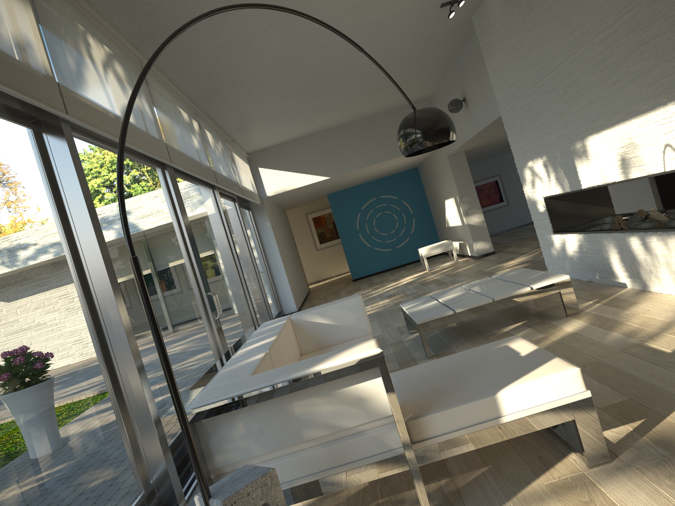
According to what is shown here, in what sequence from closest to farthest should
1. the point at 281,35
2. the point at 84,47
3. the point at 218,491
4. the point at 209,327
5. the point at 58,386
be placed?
the point at 218,491 < the point at 58,386 < the point at 84,47 < the point at 209,327 < the point at 281,35

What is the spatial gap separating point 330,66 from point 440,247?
5219 mm

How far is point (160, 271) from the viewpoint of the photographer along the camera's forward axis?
155 inches

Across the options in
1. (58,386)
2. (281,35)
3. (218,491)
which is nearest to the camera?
(218,491)

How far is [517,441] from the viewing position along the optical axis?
2.57 metres

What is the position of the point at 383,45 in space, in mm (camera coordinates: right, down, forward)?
(531, -2284, 6682)

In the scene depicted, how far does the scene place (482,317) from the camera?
5410mm

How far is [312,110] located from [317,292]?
6.38 meters

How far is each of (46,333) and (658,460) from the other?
2.44 metres

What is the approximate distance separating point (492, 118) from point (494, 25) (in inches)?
64.4

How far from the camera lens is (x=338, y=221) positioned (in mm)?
14066

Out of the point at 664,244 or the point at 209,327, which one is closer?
the point at 664,244

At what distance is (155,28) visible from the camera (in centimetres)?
450

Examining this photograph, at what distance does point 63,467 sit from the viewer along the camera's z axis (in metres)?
2.31

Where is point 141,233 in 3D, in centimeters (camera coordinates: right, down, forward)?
(-127, -8, 380)

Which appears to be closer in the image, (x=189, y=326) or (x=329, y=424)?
(x=329, y=424)

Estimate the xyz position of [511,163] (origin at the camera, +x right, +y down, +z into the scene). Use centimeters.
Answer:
(450, -212, 1513)

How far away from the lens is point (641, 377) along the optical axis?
2871 mm

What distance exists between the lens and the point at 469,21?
674 centimetres

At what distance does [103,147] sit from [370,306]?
5.65 meters

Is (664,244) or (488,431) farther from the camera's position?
(664,244)

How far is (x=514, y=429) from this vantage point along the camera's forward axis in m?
2.15

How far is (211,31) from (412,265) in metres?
9.38
